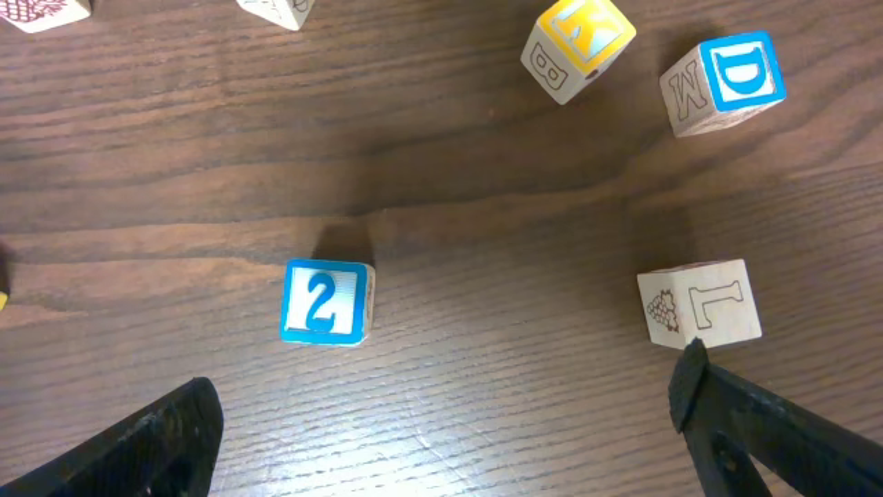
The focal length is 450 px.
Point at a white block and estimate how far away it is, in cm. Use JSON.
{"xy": [697, 297], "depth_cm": 16.9}
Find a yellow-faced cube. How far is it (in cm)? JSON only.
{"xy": [584, 32], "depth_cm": 17.8}
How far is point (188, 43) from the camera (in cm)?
20.2
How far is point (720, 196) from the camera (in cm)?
20.6
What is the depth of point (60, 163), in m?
0.19
